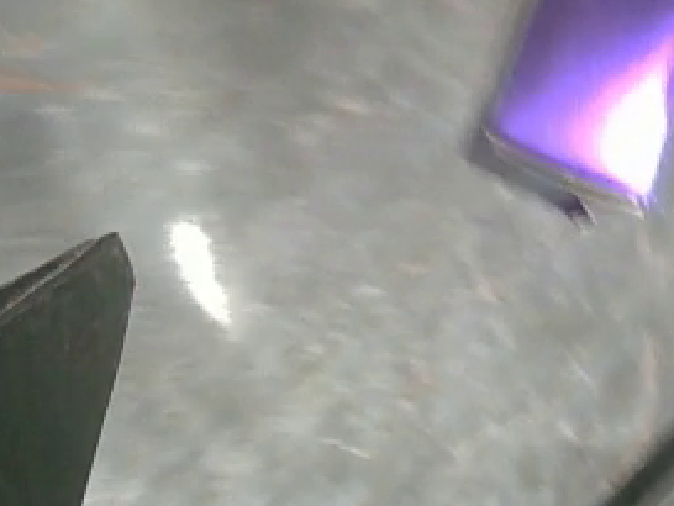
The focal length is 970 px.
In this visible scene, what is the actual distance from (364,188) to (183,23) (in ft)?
0.389

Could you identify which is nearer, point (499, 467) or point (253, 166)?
point (253, 166)

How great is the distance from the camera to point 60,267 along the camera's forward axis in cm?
13.0

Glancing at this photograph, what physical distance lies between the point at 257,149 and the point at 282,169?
0.015m

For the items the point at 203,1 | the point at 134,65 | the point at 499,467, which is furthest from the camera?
the point at 499,467

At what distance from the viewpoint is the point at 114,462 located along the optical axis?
0.371 m

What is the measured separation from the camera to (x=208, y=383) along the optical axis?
402 millimetres

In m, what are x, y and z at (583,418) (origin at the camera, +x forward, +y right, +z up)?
(0.556, 0.141, -0.093)

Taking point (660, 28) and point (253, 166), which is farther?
point (253, 166)

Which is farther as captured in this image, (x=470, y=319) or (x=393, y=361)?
(x=470, y=319)

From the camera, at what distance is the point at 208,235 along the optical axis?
0.413 metres

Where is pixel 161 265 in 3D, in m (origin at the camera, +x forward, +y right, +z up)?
(0.395, -0.069, -0.004)

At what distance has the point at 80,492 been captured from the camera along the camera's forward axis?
13.8 centimetres

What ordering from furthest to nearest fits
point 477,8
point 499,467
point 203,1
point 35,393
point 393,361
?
1. point 477,8
2. point 499,467
3. point 393,361
4. point 203,1
5. point 35,393

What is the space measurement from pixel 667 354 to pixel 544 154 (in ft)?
1.469

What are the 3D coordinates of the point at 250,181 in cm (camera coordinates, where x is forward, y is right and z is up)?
(43.1, -3.8, 3.2)

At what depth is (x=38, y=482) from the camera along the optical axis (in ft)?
0.396

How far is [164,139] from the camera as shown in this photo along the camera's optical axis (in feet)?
1.331

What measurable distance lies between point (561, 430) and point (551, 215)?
0.404 feet

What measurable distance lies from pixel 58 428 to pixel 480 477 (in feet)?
1.285

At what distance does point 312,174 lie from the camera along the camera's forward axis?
45.6cm

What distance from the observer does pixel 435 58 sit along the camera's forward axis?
528mm

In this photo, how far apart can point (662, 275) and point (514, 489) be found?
212 mm
